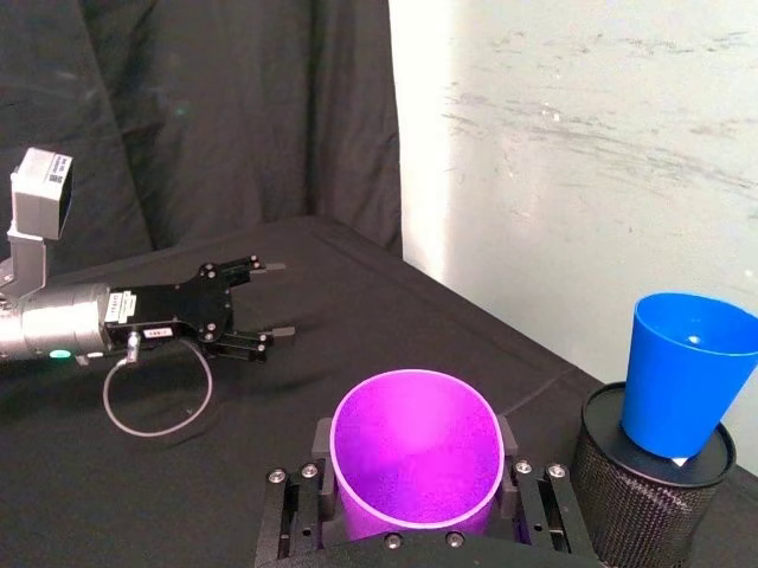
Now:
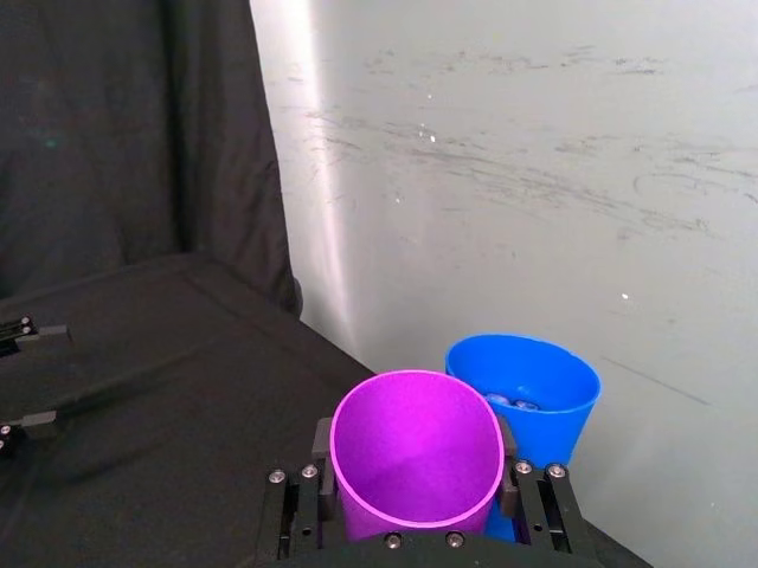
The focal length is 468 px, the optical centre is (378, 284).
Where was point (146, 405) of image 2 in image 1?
[318, 338]
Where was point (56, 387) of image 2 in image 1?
[240, 320]
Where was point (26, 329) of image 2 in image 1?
[257, 266]
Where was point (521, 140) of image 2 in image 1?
[653, 121]
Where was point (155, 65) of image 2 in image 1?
[303, 44]
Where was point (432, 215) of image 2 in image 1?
[547, 190]
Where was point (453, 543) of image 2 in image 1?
on the gripper
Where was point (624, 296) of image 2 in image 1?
[748, 273]
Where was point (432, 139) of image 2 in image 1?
[556, 117]
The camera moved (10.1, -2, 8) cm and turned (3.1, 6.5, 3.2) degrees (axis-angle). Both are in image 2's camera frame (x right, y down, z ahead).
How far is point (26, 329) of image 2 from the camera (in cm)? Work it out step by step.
Same point in image 1: (257, 266)
Lens distortion: small
Without the rotation = (257, 266) rotated by (-3.1, -6.5, -3.2) degrees = (198, 300)
Disparity in x = 198 - 26 = 172 px
Pixels from centre = 198 - 378 = -180 px
Depth = (focal length * move right - pixels from centre * move ahead) / disparity = (468 * 10.1 - (-180) * 8) / 172 = (4726.8 - (-1440)) / 172 = 6166.8 / 172 = 35.9 cm
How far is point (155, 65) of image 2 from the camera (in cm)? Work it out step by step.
Same point in image 1: (303, 44)
Lens distortion: small
Without the rotation = (303, 44) rotated by (-3.1, -6.5, -3.2) degrees = (237, 75)
Disparity in x = 237 - 155 = 82 px
Pixels from centre = 237 - 378 = -141 px
Depth = (focal length * move right - pixels from centre * move ahead) / disparity = (468 * 10.1 - (-141) * 8) / 82 = (4726.8 - (-1128)) / 82 = 5854.8 / 82 = 71.4 cm
